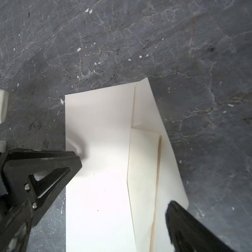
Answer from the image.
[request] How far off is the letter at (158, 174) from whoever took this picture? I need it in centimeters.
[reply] 16.5
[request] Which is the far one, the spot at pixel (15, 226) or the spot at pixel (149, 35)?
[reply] spot at pixel (149, 35)
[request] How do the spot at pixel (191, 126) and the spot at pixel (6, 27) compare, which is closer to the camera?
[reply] spot at pixel (191, 126)
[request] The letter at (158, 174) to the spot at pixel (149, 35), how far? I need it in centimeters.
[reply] 15.2
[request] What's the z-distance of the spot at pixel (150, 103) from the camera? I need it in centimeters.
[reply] 17.2
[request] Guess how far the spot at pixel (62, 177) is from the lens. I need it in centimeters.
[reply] 15.3
